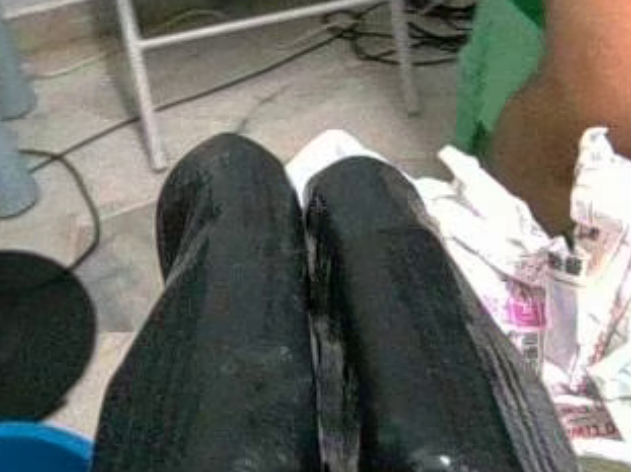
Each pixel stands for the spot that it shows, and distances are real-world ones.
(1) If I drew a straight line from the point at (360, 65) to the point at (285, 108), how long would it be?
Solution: Straight line: 0.5 ft.
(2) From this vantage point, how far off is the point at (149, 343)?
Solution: I'd estimate 0.2 ft.
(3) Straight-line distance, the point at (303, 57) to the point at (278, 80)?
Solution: Around 0.2 ft, point to point.
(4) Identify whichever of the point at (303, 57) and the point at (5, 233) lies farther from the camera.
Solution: Looks like the point at (303, 57).
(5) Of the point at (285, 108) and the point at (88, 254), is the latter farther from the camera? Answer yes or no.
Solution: no
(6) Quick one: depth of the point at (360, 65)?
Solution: I'd estimate 4.4 ft.
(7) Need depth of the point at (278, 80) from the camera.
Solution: Roughly 4.3 ft.
